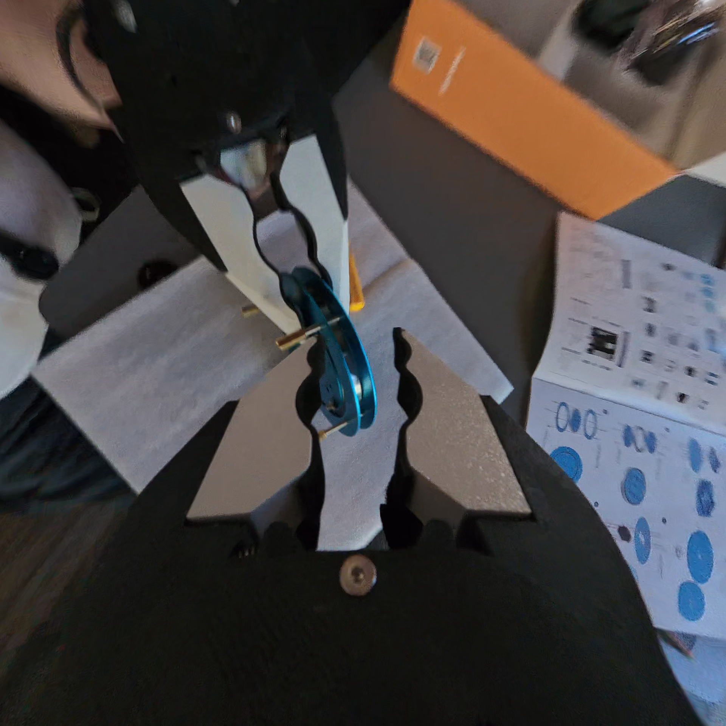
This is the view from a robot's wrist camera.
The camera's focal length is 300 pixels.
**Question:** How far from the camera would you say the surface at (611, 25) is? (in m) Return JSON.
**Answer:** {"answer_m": 0.286}

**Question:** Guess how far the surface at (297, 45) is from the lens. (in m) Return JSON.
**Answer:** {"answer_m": 0.132}

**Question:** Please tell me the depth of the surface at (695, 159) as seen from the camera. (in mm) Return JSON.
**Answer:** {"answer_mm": 284}

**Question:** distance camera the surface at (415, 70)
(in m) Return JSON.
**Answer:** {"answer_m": 0.302}

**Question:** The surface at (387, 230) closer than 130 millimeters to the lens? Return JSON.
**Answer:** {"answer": false}

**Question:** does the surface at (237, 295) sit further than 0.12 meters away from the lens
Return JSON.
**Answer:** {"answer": true}

